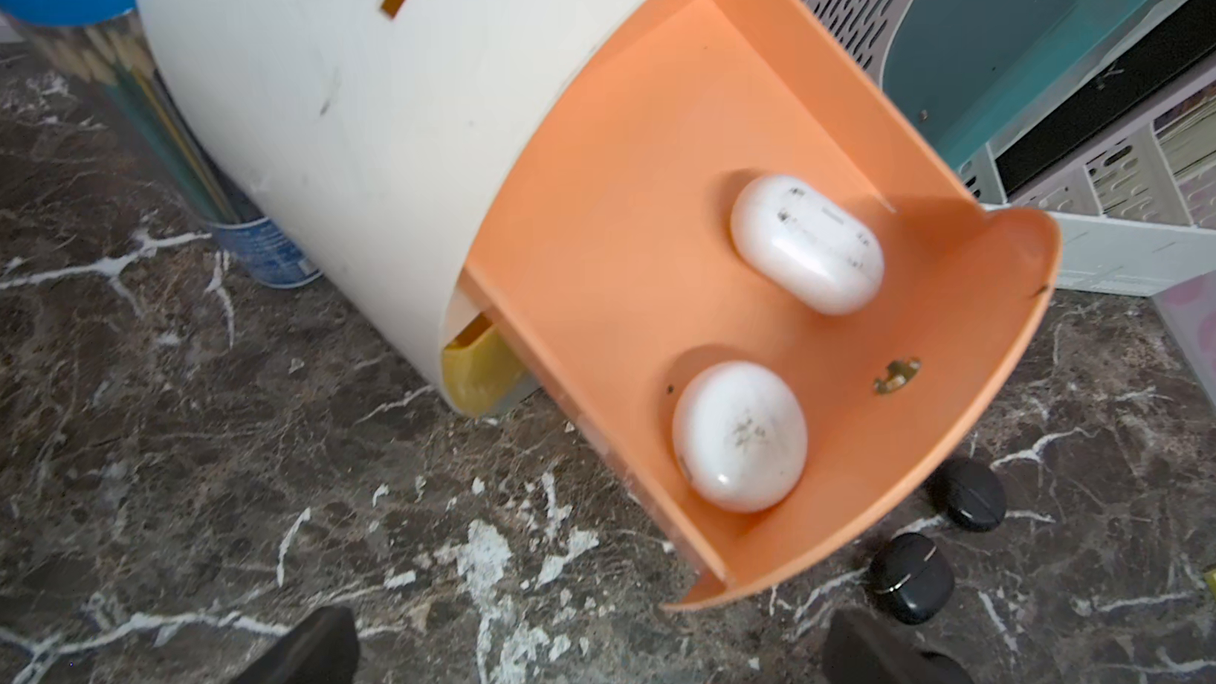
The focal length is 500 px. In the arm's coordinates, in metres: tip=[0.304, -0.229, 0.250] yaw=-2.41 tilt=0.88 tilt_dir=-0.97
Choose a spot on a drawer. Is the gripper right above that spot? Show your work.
Drawer: pixel (632, 277)
Spot straight below the gripper: (530, 593)
Gap right in the image ~ 0.025 m
Gap up in the image ~ 0.108 m
Image right, in the arm's axes = (cos(yaw), sin(yaw)) = (cos(-2.41), sin(-2.41)) = (-0.744, -0.668)
Image up, in the arm's axes = (-sin(yaw), cos(yaw)) = (0.668, -0.744)
Move = gap right * image right + gap up * image up = 0.025 * (-0.744, -0.668) + 0.108 * (0.668, -0.744) = (0.054, -0.097) m
New position = tip + move = (0.304, -0.229) + (0.054, -0.097) = (0.358, -0.326) m
Distance to move = sqrt(0.054**2 + (-0.097)**2) = 0.111 m
Lined up (within 0.02 m)? 0.111 >= 0.02, so no
